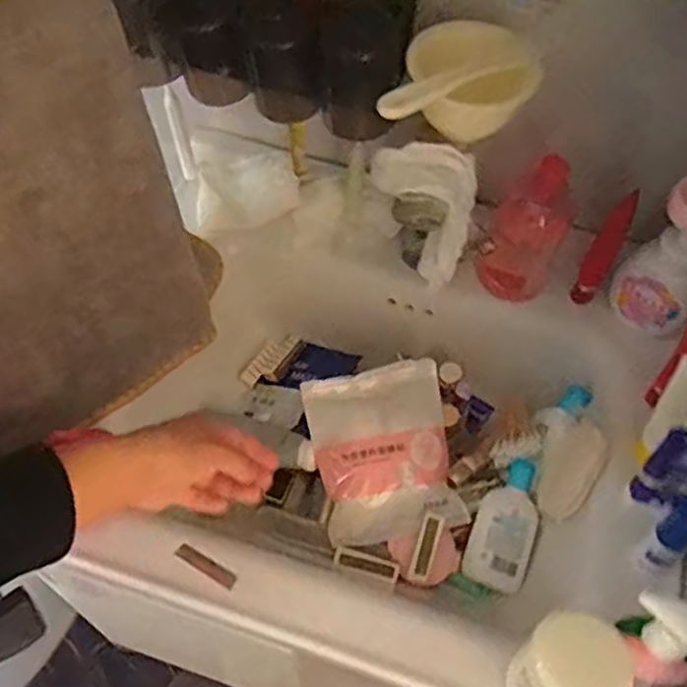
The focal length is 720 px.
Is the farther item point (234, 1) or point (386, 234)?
point (386, 234)

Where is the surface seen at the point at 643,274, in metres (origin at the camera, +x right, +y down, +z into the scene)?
(0.308, -0.071, 0.744)

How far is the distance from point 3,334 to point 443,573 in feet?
1.53

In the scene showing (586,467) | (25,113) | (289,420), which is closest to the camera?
(25,113)

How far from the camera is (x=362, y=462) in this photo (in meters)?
0.73

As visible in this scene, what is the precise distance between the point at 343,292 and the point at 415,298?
88 mm

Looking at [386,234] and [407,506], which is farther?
[386,234]

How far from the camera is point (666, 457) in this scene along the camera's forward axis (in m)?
0.58

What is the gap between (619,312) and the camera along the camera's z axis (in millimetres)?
768

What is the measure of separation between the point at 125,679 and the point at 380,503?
85.1 cm

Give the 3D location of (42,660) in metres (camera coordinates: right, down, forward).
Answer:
(-0.552, 0.583, 1.331)

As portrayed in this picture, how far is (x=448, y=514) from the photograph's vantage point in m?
0.73

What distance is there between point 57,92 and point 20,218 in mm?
100

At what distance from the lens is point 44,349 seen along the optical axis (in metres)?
0.65

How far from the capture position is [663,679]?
0.54 m

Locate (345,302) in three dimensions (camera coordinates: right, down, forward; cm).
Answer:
(0.3, -4.9, 87.7)

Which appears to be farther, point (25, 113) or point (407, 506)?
point (407, 506)

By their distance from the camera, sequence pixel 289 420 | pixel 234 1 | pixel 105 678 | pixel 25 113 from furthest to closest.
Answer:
1. pixel 105 678
2. pixel 289 420
3. pixel 234 1
4. pixel 25 113

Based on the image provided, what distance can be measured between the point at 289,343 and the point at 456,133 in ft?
1.22

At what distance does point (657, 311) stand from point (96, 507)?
1.874 feet

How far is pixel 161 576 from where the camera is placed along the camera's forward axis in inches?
24.73

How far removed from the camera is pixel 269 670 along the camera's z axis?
119.1cm

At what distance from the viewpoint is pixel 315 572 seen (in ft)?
2.32
